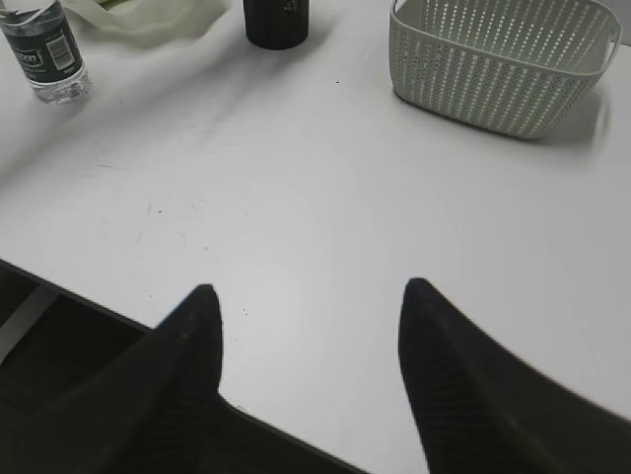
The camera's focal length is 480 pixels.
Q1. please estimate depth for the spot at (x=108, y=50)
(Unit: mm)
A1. 572 millimetres

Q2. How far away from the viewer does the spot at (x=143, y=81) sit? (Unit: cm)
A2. 53.9 centimetres

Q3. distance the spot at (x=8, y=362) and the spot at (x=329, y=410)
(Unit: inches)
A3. 38.5 inches

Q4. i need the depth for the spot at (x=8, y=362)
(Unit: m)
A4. 1.023 metres

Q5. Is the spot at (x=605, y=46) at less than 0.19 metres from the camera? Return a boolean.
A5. false

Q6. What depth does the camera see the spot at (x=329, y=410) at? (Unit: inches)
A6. 12.6 inches

